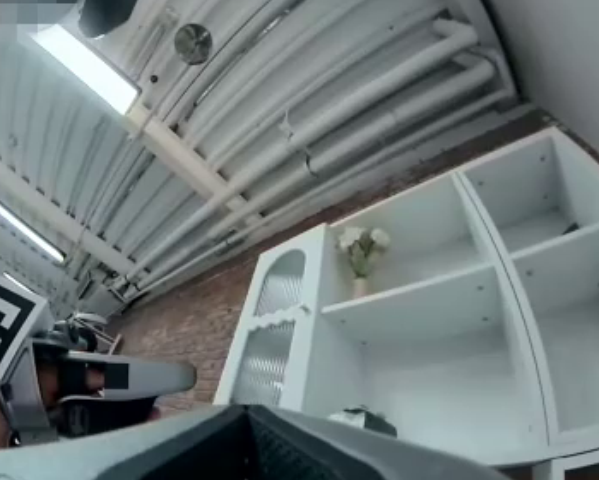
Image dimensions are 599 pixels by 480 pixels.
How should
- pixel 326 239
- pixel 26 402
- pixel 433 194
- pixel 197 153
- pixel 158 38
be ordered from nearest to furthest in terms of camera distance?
pixel 26 402 < pixel 433 194 < pixel 326 239 < pixel 158 38 < pixel 197 153

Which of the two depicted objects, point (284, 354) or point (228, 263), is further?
point (228, 263)

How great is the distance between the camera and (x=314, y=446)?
6.7cm

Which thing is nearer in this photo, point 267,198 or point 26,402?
point 26,402

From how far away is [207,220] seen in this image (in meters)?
1.922

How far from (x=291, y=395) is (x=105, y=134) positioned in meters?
2.439

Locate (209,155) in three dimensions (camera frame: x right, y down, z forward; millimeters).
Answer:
(-677, -674, 1900)

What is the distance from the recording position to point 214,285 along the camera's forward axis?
1.947 m

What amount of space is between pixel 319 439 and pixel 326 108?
177.6 centimetres

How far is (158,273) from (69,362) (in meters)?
2.587

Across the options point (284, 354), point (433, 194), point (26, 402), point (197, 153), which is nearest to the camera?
point (26, 402)

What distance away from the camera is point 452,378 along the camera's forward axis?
55.5 cm

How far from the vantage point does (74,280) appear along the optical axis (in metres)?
3.414

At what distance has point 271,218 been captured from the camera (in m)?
1.745

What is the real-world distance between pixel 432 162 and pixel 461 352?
1.044 meters

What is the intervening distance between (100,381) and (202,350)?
1.520 metres

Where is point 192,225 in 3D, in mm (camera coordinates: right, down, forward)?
(-801, -123, 1843)

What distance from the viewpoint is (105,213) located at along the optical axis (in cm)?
244.8

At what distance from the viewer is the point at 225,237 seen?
1.938m

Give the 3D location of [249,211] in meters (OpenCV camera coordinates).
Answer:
(-0.331, -0.192, 1.700)

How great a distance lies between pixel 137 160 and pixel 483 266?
242.2 centimetres

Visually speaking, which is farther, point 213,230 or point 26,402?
point 213,230

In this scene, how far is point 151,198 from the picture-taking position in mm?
2245
